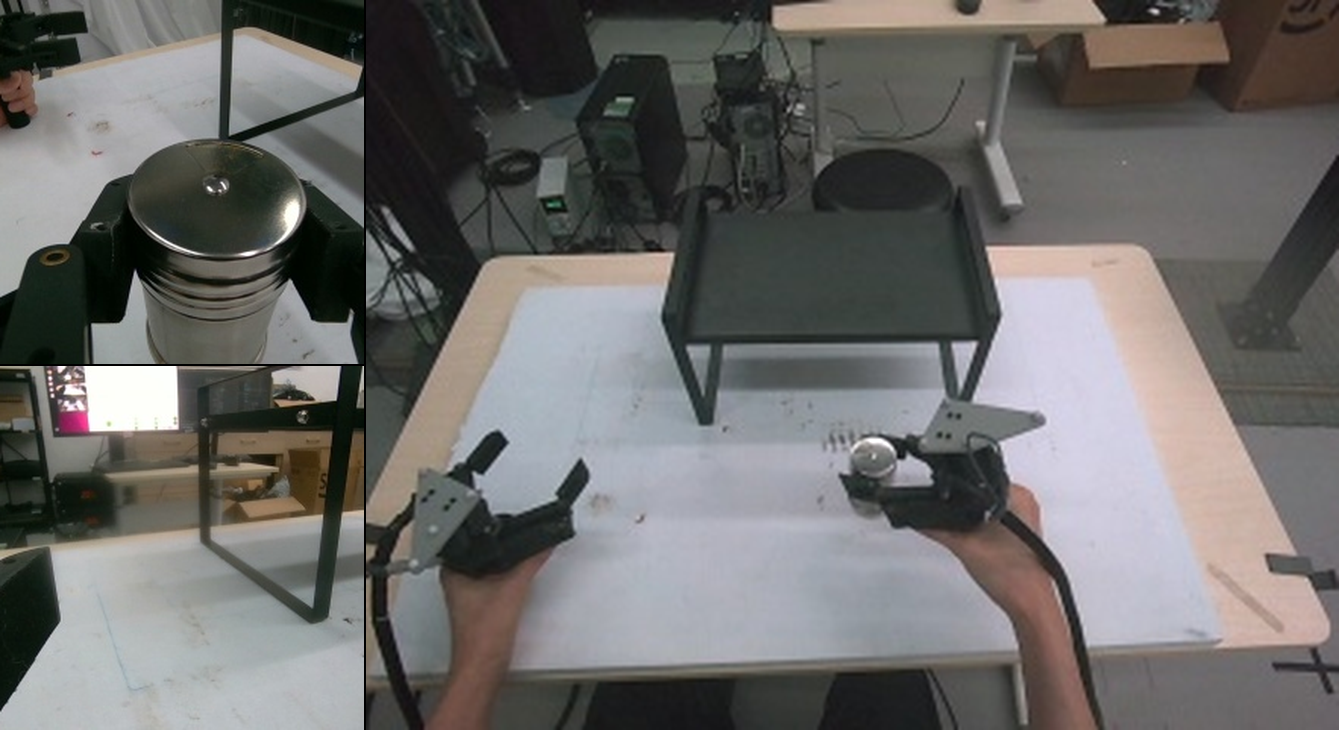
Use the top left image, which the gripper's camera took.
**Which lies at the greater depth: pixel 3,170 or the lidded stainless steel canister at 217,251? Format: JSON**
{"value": "pixel 3,170"}

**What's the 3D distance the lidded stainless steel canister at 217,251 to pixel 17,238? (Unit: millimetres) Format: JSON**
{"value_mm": 238}

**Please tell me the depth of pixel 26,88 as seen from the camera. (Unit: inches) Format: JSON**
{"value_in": 13.8}

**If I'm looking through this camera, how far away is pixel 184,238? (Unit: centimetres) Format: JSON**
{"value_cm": 6.2}

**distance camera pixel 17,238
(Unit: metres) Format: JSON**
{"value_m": 0.254}

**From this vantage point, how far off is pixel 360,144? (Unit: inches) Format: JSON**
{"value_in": 13.0}

